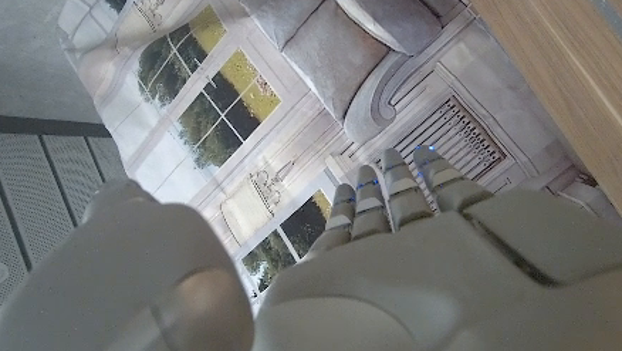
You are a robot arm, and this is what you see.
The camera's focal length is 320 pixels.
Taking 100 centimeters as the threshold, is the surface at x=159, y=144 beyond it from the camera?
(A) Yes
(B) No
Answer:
B
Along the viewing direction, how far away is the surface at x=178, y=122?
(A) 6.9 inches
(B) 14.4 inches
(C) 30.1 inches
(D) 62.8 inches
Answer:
C
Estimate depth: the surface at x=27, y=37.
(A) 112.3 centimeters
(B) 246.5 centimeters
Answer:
A
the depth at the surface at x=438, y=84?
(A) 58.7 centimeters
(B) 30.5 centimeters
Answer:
A
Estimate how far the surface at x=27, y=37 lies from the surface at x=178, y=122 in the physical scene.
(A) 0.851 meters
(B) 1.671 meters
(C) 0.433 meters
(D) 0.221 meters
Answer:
A
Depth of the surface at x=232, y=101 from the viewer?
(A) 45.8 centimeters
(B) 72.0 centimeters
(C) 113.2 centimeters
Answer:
B
